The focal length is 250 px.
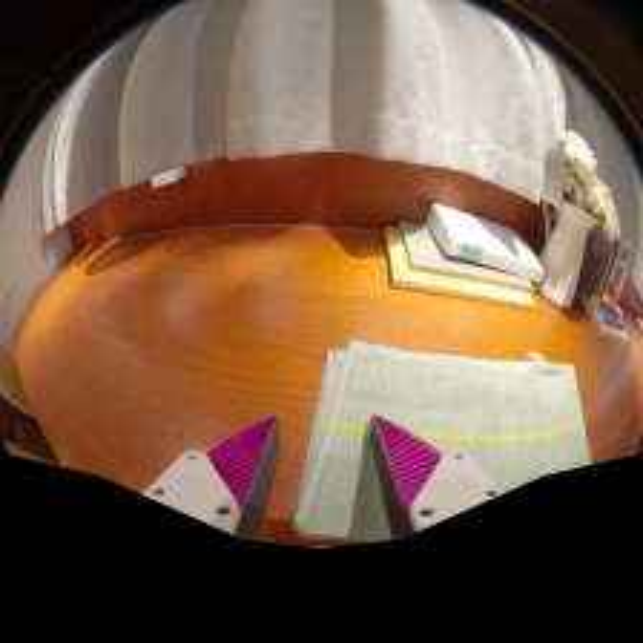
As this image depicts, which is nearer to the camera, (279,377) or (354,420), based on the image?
(354,420)

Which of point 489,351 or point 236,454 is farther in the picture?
point 489,351

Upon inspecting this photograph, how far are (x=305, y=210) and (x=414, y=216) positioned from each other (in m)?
0.233

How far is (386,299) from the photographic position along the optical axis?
334mm

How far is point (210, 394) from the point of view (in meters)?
0.227

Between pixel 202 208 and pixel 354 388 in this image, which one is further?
pixel 202 208

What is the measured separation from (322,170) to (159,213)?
46.9 cm

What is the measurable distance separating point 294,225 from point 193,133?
1.053ft

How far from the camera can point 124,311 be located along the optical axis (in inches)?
12.78

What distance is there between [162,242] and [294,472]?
0.606m

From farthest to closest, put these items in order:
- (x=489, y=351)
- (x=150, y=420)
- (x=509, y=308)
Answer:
(x=509, y=308), (x=489, y=351), (x=150, y=420)

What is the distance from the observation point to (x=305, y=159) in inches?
16.95

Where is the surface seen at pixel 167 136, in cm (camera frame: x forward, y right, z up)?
(31.4, -30.6, 36.6)

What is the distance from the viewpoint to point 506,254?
330 mm

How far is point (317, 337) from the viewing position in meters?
0.285

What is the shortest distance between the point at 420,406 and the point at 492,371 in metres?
0.105

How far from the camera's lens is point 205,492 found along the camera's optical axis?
69 mm

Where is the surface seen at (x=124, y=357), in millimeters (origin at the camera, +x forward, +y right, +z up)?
(254, -263, -49)

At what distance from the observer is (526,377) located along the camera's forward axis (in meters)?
0.216

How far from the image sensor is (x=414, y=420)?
0.657 feet

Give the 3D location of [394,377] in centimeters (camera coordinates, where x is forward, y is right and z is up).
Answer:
(23.5, 7.1, -5.6)

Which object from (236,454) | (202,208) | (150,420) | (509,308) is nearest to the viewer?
(236,454)

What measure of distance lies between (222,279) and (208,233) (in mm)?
232
